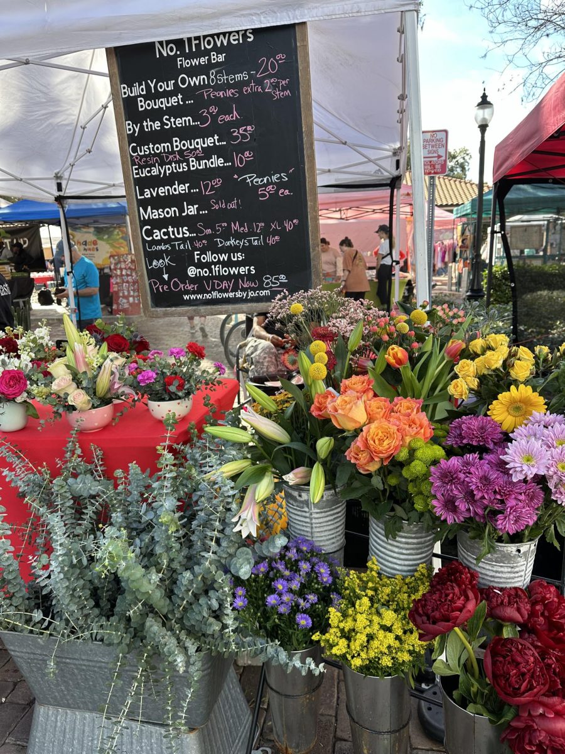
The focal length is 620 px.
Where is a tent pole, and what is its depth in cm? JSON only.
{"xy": [415, 162], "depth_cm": 241.2}
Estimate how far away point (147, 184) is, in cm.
283.5
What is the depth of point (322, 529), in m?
1.954
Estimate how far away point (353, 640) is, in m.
1.663
